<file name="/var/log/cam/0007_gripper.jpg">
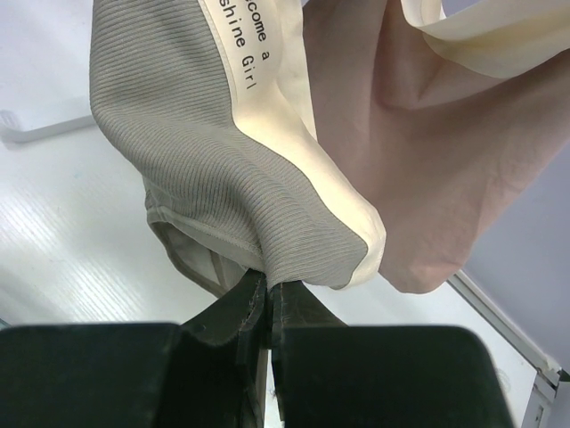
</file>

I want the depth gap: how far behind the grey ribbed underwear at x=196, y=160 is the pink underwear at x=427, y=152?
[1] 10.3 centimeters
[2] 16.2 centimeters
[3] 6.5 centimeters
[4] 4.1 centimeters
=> 1
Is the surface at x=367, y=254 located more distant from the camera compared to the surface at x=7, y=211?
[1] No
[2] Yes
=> 1
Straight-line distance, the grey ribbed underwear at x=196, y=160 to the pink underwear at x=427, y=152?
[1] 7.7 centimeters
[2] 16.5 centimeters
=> 2
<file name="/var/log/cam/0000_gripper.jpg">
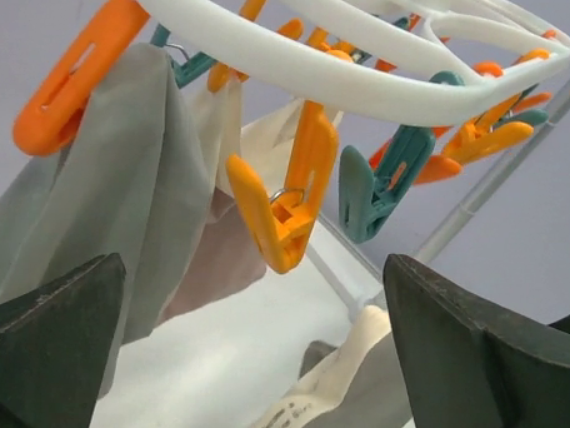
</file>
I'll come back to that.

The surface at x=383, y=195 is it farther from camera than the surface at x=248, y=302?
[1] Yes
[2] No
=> 2
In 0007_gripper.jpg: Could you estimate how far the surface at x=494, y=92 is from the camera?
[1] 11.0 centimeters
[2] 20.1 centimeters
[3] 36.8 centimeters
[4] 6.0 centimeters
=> 2
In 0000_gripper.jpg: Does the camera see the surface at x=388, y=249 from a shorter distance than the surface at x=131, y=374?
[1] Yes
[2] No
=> 2
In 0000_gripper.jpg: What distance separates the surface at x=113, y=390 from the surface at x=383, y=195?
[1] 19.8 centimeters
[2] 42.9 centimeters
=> 2
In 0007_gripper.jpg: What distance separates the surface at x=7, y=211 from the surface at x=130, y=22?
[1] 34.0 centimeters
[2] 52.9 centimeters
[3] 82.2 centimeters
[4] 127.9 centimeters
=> 1
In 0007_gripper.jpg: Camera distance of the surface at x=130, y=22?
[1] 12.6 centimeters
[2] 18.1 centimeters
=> 1
